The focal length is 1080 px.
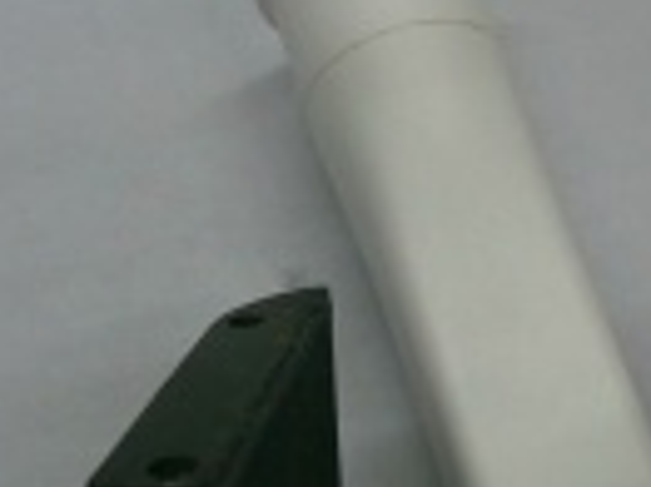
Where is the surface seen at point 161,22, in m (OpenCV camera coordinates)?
(-0.021, -0.029, 0.151)

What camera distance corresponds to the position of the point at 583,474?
9.8 cm

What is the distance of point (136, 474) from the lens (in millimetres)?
69

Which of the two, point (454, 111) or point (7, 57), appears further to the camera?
point (7, 57)

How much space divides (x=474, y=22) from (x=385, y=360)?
4.0cm

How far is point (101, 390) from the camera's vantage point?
0.128 m

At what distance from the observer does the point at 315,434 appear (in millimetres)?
92

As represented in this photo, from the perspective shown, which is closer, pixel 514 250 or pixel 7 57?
pixel 514 250

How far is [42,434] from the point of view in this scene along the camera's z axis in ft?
0.415

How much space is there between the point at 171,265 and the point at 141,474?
6.7 cm

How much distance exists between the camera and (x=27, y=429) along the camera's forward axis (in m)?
0.127

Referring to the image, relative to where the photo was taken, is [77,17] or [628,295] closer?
[628,295]

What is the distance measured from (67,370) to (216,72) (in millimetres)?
43

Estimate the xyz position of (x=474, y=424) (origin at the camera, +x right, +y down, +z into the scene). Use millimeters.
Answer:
(14, 17, 101)

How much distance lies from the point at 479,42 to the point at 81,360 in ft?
0.190

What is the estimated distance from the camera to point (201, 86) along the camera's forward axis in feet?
0.478

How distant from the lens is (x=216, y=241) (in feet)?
0.444

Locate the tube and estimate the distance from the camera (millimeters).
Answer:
[489,310], 105 millimeters
